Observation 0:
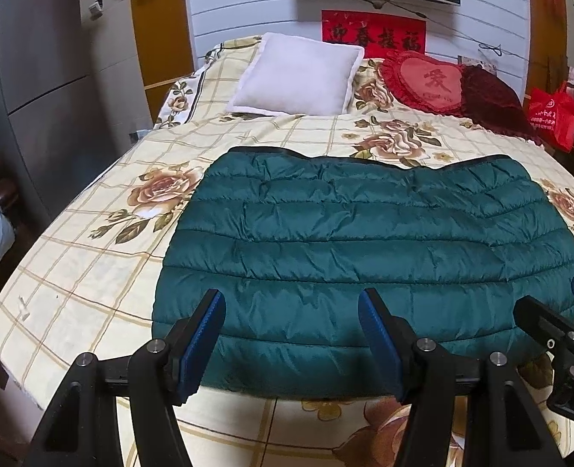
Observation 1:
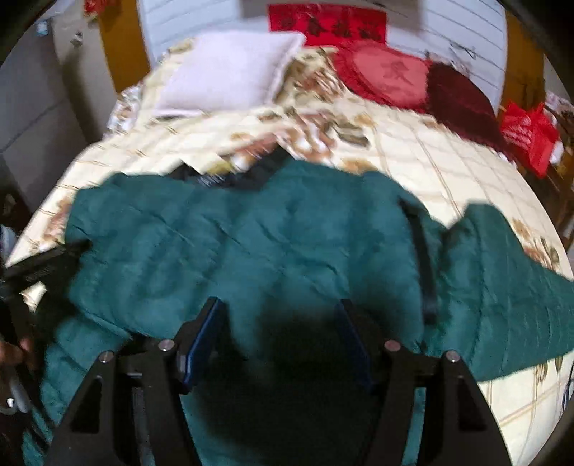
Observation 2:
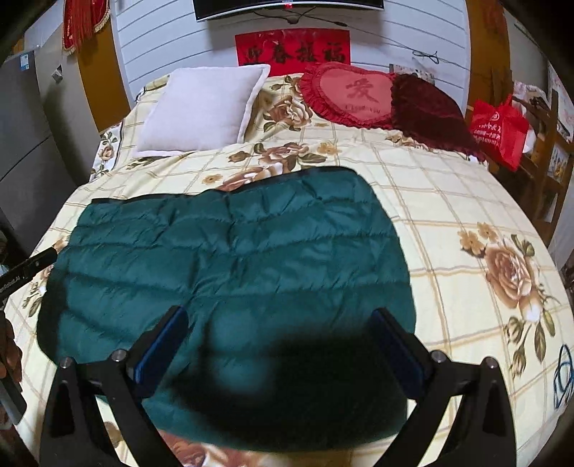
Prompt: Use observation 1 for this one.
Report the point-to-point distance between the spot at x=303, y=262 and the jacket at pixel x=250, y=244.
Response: 1.6 inches

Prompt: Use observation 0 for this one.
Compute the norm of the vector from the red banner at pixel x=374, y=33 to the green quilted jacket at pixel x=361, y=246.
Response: 46.7 inches

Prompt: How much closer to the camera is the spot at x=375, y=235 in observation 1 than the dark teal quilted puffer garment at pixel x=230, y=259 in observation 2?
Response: 1.8 inches

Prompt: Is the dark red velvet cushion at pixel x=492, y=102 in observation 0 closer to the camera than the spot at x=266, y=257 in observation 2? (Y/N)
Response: N

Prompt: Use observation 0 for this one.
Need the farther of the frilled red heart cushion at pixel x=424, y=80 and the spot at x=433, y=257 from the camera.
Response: the frilled red heart cushion at pixel x=424, y=80

